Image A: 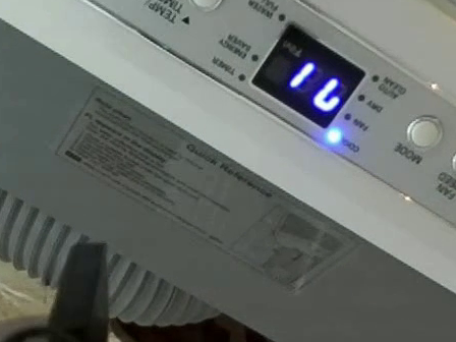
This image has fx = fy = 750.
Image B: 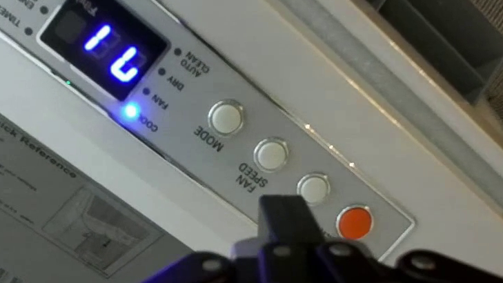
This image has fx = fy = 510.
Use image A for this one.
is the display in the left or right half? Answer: Right.
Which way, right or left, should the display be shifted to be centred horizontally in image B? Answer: Right.
